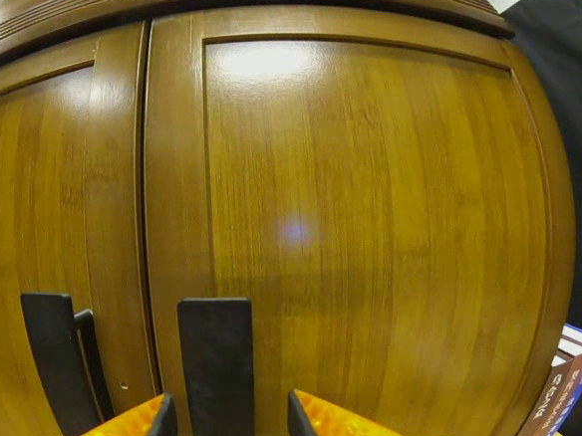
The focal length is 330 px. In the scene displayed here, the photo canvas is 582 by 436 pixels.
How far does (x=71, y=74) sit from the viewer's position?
0.469 feet

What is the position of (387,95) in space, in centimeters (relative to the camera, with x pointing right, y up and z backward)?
(5.7, 7.8, -16.3)

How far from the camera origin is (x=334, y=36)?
162 millimetres

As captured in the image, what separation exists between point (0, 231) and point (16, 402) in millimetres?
152

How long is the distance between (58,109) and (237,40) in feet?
0.378

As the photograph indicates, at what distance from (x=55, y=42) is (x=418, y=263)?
0.936 ft

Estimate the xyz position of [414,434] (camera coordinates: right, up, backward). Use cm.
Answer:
(9.8, -16.2, -16.1)

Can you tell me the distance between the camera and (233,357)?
122 mm

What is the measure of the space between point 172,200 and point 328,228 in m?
0.078

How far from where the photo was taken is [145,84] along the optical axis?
148 millimetres

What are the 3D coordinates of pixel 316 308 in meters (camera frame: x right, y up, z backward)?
(0.014, -0.051, -0.155)

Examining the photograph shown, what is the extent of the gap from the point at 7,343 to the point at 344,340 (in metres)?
0.217

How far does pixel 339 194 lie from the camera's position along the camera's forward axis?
0.158 meters

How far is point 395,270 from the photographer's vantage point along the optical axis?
16.0cm

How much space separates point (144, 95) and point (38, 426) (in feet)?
0.913

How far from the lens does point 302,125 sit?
0.517 feet

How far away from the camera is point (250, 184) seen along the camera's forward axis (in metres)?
0.153

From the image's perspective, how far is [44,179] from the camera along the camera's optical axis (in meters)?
0.139
